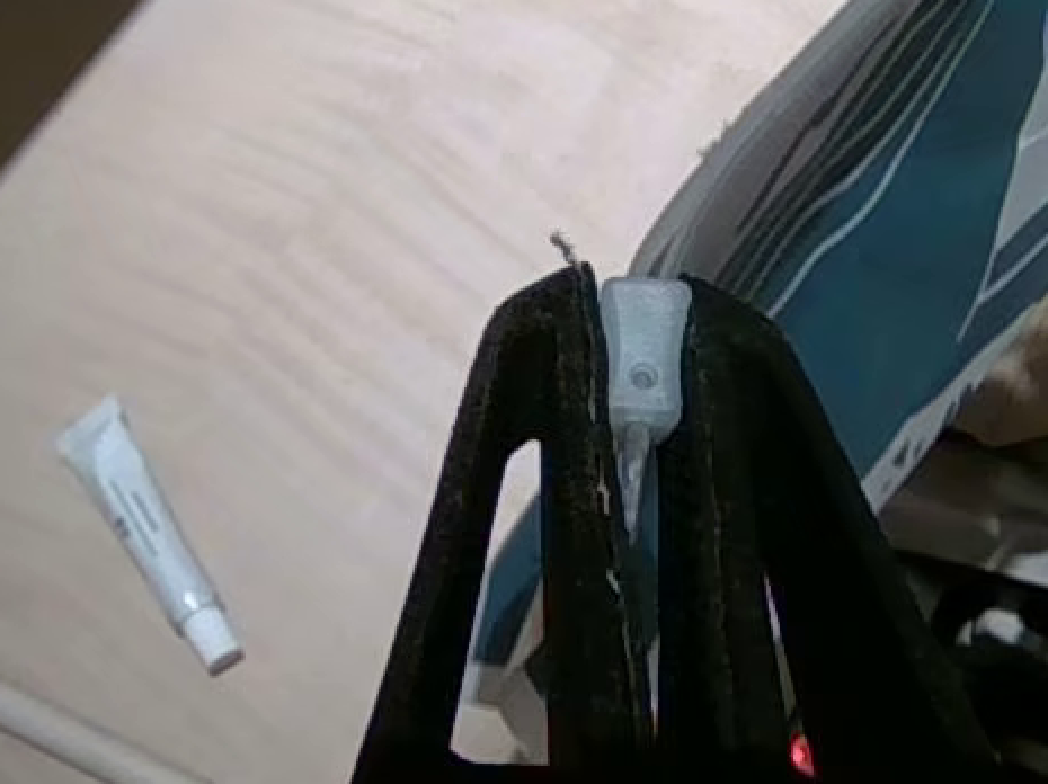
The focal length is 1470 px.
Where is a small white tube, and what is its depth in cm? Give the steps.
Location: (152, 532)
Opposite edges: (83, 414), (214, 673)
Span in the image = √((214 - 83)² + (673 - 414)²) = 290 px
Physical span ≈ 7.4 cm
Depth = focal length · physical span / span in the image = 1470 · 7.4 / 290 = 37.5 cm
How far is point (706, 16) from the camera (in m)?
0.417
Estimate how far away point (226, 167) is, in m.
0.398
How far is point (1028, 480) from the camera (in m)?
0.927
